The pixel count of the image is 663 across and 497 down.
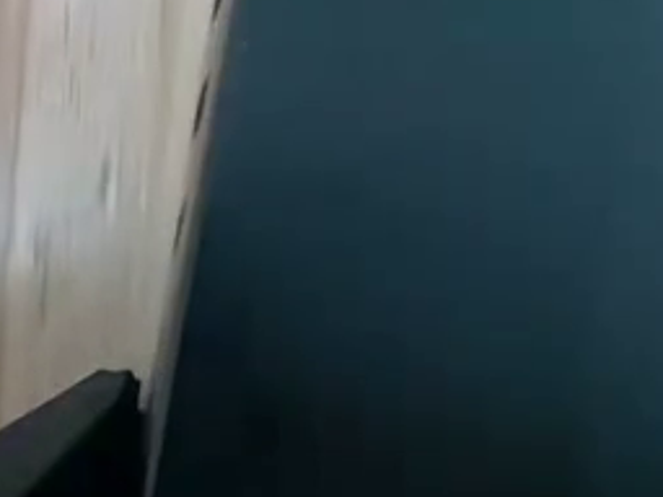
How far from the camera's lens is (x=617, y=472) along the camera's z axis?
6.9 cm

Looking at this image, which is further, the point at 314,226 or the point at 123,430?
the point at 123,430

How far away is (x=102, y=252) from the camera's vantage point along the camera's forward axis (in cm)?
10.1

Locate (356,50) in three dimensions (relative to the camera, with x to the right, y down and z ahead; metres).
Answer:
(0.002, -0.016, 0.070)

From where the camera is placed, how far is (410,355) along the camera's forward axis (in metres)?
0.07

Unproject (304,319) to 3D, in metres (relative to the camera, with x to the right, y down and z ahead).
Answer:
(-0.002, 0.006, 0.067)

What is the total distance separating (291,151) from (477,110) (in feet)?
0.05

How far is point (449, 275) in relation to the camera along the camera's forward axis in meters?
0.07

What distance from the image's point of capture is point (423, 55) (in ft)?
0.23

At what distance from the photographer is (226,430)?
6.4 cm

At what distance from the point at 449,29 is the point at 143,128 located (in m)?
0.05

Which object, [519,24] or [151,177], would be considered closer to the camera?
[519,24]

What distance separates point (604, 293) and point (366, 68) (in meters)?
0.03

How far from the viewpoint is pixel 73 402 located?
0.296ft

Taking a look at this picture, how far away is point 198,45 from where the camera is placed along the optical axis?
10.7cm

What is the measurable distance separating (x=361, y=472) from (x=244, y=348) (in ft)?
0.04

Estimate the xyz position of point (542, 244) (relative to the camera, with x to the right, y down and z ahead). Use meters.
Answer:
(0.017, 0.000, 0.070)

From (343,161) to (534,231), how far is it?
0.02 m

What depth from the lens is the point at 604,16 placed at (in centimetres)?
7.4
